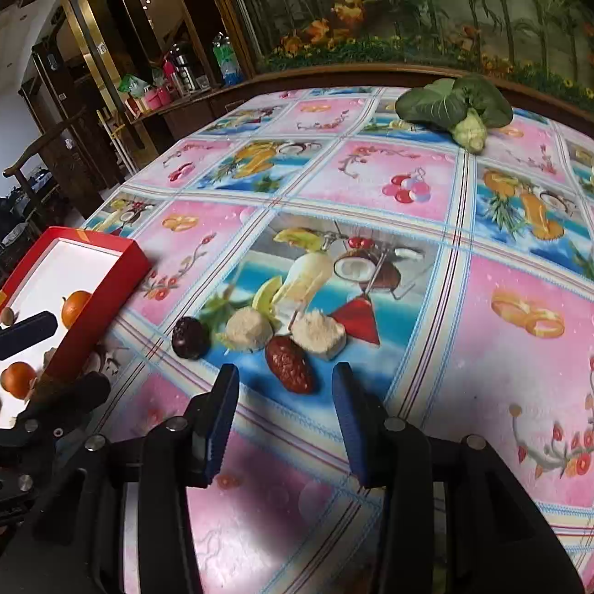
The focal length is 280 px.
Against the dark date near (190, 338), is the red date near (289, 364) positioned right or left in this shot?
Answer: Right.
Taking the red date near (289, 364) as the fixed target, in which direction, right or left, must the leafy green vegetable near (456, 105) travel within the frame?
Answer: Left.
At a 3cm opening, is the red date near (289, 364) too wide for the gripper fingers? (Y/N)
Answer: N.
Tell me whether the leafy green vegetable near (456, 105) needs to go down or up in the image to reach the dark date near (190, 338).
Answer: Down.
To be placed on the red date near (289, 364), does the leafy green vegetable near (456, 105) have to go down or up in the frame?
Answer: Down.
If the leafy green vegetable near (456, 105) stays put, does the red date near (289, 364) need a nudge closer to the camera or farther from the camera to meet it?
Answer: Farther.
